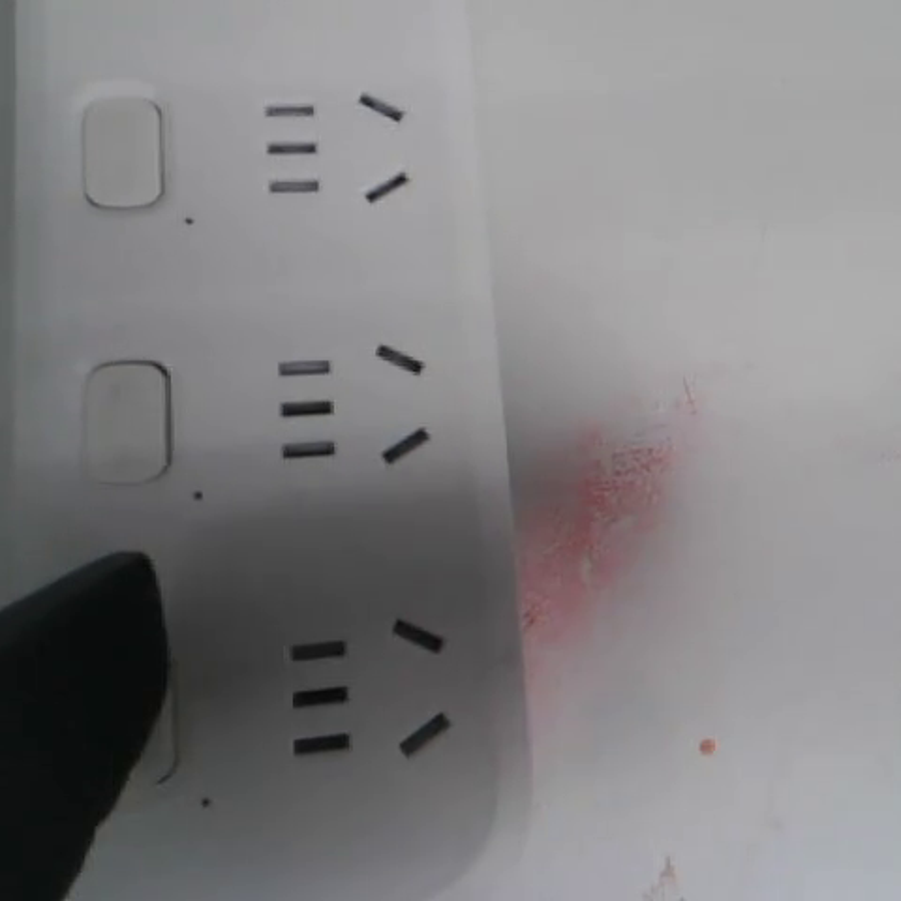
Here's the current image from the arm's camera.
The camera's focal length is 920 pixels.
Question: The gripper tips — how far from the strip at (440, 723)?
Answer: 2.6 centimetres

